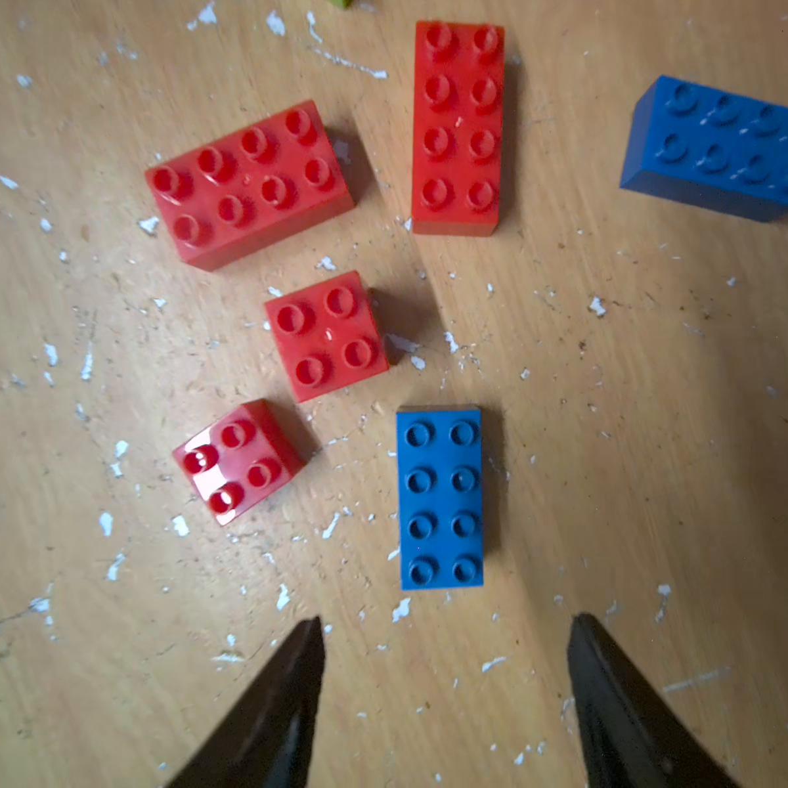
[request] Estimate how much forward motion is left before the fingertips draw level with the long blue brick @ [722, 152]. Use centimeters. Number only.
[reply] 11.2
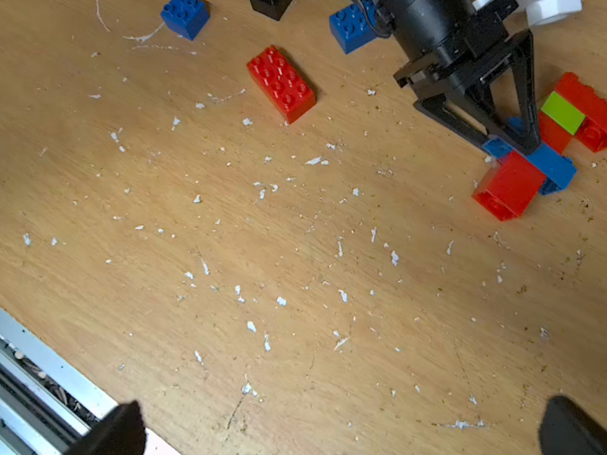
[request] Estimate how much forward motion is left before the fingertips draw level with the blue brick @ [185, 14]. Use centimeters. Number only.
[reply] 36.0
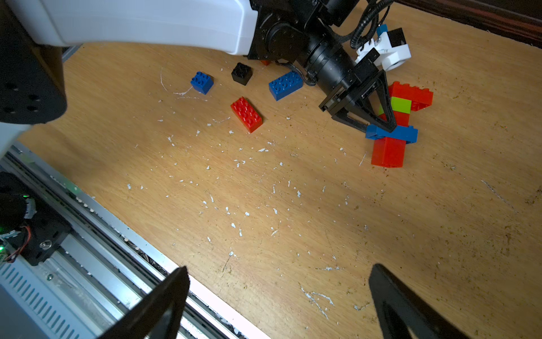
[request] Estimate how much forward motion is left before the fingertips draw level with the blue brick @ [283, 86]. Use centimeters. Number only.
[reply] 34.0
